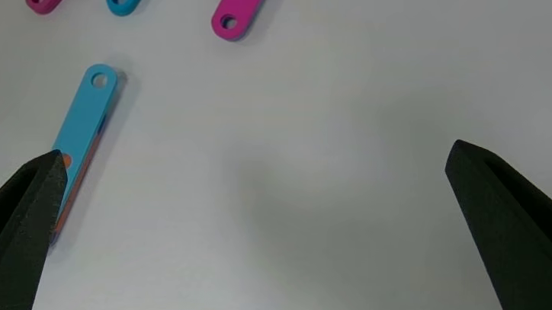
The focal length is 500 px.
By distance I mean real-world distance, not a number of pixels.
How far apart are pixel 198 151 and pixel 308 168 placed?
0.061 meters

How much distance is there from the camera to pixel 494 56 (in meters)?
0.285

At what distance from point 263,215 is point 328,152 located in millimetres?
49

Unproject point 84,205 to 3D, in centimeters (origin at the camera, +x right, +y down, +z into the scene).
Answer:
(-10.9, 2.8, 27.0)

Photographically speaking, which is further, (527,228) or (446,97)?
(446,97)

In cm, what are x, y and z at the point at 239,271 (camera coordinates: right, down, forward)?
(-2.0, 6.2, 26.0)

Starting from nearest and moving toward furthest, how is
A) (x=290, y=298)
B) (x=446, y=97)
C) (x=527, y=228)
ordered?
(x=527, y=228) → (x=290, y=298) → (x=446, y=97)

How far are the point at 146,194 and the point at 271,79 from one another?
0.314 feet

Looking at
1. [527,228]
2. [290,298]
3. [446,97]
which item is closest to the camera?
[527,228]

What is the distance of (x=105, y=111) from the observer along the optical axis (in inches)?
10.83

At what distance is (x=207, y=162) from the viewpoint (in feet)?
0.899

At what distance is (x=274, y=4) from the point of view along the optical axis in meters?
0.296

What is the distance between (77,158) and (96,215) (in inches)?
1.33

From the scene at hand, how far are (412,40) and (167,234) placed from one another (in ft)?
0.567

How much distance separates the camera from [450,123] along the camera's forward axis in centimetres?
27.7

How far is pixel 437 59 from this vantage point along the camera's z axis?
285 millimetres

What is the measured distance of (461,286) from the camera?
0.840ft

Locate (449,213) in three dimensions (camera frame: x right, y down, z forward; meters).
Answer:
(0.088, 0.031, 0.265)

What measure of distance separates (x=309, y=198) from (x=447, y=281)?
0.080 metres

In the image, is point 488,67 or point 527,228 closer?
point 527,228

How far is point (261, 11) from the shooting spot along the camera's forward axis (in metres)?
0.295

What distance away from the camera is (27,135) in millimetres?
280

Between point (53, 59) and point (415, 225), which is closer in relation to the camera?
point (415, 225)
